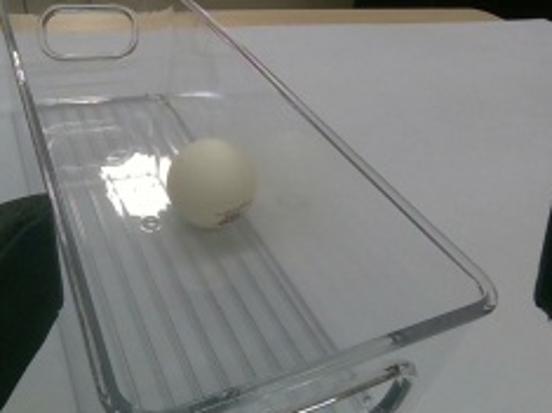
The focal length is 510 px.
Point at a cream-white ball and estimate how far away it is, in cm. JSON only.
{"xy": [210, 174], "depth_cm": 22.2}
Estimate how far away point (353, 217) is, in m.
0.182
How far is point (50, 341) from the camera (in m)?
0.186
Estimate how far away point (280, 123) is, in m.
0.216
